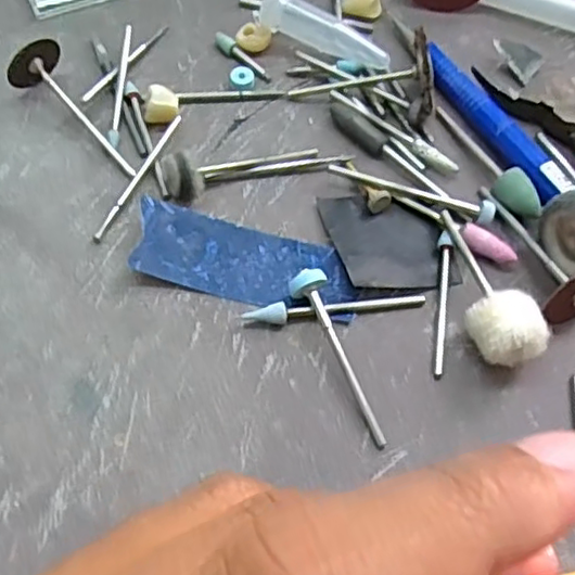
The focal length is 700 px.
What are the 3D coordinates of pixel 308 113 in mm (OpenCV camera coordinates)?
(6, -52, 212)

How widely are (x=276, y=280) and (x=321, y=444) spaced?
4.5 centimetres

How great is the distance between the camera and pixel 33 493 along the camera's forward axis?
6.11 inches

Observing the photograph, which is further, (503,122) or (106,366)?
(503,122)

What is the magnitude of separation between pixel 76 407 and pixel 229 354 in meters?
0.04

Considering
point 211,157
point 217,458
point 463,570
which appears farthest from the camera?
point 211,157

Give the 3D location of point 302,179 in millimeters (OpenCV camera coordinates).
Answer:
(4, -31, 201)

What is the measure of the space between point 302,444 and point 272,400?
0.042 ft

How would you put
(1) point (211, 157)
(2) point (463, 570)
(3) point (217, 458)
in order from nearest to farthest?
1. (2) point (463, 570)
2. (3) point (217, 458)
3. (1) point (211, 157)

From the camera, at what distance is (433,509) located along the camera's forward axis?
0.246ft

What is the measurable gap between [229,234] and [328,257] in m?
0.03

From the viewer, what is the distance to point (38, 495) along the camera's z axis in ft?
0.51

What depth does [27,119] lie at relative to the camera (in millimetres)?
203

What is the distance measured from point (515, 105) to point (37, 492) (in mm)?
171

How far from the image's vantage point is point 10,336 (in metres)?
0.17

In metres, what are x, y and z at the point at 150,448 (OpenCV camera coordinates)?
(-0.032, 0.038, 0.162)

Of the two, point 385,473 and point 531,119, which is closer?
point 385,473

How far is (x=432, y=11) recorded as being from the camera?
236 mm

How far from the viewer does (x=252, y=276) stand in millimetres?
185

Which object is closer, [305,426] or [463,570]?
[463,570]

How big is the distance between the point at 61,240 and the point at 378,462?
3.96 inches

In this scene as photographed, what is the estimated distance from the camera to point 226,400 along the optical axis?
0.17 meters

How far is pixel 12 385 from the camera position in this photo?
16.7 cm
